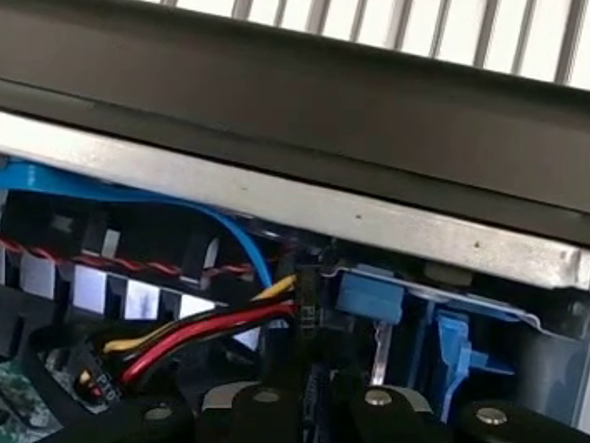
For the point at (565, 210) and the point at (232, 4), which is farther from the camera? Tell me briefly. Farther: the point at (232, 4)
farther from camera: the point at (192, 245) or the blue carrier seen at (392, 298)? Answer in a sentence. The point at (192, 245) is more distant.
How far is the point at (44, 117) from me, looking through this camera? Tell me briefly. Close to 16.6 cm.
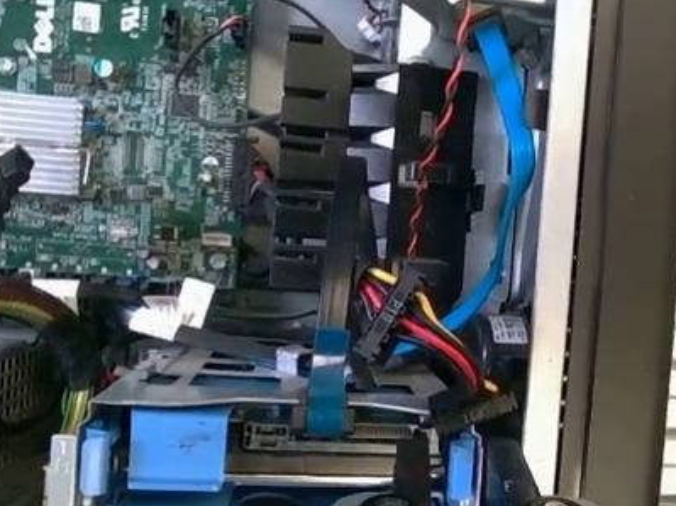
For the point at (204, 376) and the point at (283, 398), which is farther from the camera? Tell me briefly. Farther: the point at (204, 376)
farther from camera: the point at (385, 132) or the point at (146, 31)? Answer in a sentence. The point at (146, 31) is more distant.
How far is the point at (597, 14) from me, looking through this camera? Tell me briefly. Close to 18.5 cm.
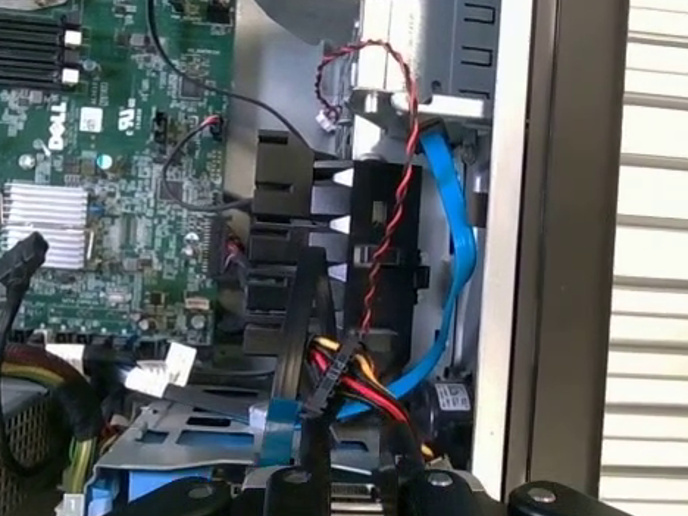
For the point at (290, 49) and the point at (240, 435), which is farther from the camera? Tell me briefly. Farther: the point at (290, 49)
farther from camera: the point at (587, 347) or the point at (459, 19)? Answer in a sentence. The point at (459, 19) is more distant.
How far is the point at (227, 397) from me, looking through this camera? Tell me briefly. Close to 26.1 cm.
